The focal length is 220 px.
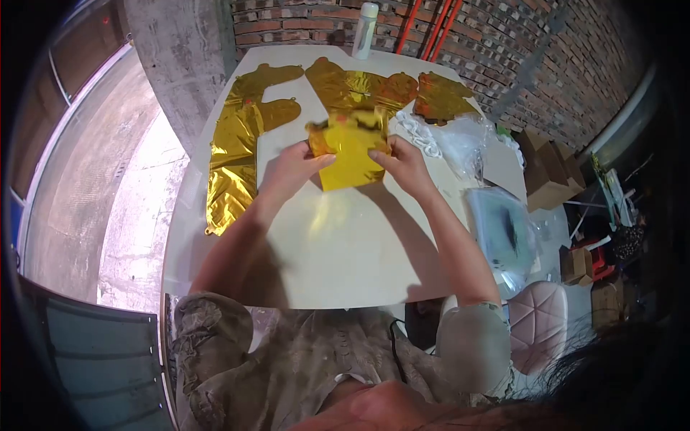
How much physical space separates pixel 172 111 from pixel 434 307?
5.818ft

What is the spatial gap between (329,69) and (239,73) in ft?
1.102

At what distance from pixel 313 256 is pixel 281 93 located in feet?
1.617

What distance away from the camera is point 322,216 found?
442 mm

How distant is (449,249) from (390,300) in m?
0.151

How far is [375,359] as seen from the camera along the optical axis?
0.278 metres

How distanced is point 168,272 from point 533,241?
959 mm

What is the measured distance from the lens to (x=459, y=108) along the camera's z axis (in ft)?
2.268

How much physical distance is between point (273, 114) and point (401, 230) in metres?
0.727

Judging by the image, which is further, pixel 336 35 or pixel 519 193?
pixel 336 35

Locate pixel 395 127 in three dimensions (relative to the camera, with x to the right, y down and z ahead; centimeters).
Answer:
(13.4, -22.8, 59.0)

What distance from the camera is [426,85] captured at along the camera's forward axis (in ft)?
2.371

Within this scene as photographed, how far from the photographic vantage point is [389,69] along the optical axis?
729 mm

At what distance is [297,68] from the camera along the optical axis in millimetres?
660

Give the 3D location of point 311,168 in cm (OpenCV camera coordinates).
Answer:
(-6.2, -6.7, 36.6)

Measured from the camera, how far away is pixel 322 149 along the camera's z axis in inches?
14.35

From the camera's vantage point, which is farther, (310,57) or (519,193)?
(310,57)

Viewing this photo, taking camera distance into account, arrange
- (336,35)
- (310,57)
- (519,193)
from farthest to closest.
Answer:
(336,35) > (310,57) > (519,193)

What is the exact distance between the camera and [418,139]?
570 mm

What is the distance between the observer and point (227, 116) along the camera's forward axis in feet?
1.692

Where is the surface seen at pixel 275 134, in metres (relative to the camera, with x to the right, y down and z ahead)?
(-0.186, -0.187, 0.518)

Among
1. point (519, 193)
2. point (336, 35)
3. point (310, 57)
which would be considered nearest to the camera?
point (519, 193)
